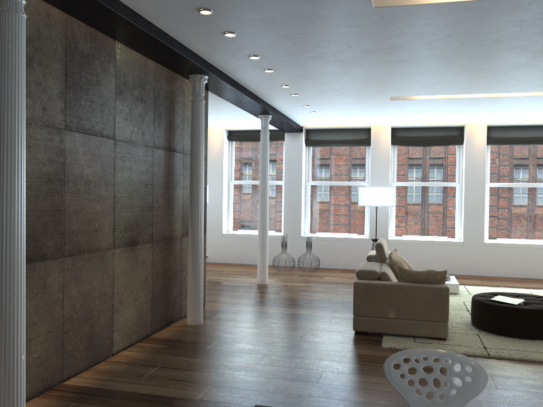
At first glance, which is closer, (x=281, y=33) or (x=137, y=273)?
(x=281, y=33)

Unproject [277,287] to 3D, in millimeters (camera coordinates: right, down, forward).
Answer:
(98, 1395, 8646)

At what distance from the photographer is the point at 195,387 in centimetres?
405

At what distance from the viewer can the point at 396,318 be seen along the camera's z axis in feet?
18.3

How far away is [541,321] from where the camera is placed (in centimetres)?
549

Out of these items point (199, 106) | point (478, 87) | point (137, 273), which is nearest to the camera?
point (137, 273)

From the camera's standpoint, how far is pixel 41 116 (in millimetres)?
3823

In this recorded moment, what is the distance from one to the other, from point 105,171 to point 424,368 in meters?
3.34

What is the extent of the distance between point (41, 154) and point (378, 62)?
3.64 metres

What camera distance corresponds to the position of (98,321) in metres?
4.58

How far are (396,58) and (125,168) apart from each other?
3031 millimetres

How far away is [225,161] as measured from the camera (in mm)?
11714

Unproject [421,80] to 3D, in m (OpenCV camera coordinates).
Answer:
(1.88, -1.55, 6.53)

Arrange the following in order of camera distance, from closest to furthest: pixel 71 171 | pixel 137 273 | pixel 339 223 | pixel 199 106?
pixel 71 171 → pixel 137 273 → pixel 199 106 → pixel 339 223

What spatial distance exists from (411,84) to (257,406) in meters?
5.67

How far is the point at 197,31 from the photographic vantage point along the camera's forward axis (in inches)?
186

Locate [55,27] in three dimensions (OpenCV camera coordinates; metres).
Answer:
(-1.64, -1.34, 3.96)

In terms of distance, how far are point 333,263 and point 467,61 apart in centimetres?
611

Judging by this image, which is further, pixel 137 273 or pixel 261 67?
pixel 261 67

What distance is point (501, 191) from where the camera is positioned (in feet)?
34.3

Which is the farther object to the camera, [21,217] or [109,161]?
[109,161]

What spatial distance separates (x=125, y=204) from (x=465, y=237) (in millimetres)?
7507

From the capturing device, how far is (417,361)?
4817 mm
